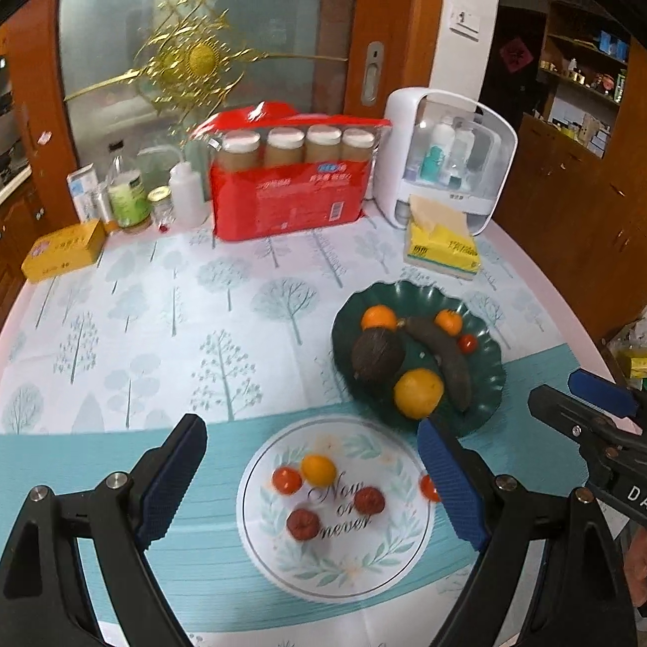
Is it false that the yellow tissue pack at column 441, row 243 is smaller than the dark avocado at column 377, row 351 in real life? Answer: yes
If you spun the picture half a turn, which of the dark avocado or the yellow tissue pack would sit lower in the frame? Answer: the yellow tissue pack
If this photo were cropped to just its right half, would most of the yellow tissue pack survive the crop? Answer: yes
